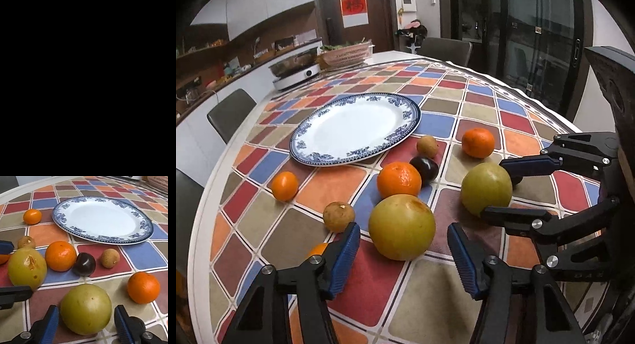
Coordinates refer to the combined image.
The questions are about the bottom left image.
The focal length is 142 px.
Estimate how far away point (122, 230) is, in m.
0.265
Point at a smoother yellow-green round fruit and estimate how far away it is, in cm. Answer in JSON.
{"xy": [86, 308], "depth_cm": 11.1}
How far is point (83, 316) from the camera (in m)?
0.110
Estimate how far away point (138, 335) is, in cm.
7.6
